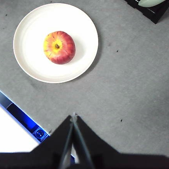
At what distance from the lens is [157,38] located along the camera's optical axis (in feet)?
1.42

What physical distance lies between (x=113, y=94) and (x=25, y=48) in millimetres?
237

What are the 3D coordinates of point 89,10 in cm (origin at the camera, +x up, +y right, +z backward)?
(19.0, 1.4, -45.0)

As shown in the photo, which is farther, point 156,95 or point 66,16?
point 66,16

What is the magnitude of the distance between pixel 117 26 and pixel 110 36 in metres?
0.03

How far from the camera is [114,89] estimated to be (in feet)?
1.35

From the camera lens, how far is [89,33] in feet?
1.38

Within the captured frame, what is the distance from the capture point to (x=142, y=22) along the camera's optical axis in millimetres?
442

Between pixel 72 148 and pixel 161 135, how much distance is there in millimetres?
327

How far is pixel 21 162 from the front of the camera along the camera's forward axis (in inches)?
2.07

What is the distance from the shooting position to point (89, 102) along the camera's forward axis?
404mm

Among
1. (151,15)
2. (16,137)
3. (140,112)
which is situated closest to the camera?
(16,137)

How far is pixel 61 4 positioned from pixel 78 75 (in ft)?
0.61

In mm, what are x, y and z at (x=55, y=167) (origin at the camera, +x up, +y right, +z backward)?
(-30, -10, -63)

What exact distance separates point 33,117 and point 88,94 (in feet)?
0.45

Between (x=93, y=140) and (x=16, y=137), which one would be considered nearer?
(x=93, y=140)

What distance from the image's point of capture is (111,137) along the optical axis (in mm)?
390

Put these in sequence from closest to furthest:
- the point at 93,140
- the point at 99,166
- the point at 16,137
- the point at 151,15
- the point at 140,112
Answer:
the point at 99,166 < the point at 93,140 < the point at 16,137 < the point at 140,112 < the point at 151,15

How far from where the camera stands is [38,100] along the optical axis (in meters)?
0.40

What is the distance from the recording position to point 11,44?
0.43m

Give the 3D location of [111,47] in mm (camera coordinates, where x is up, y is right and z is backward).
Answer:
(92, 65, -431)

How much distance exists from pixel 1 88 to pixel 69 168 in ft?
1.28

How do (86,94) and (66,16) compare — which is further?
(66,16)
